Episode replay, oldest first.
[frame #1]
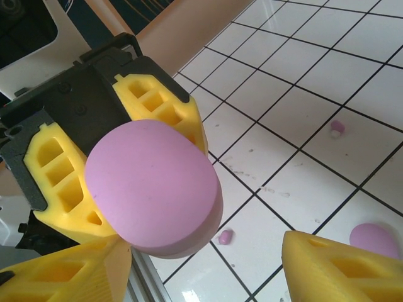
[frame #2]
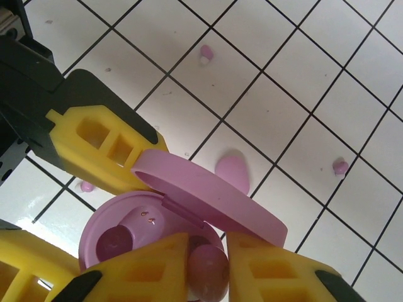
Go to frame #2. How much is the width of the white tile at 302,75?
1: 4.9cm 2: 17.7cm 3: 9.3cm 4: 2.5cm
3

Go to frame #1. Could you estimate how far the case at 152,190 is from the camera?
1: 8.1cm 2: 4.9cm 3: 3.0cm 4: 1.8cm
1

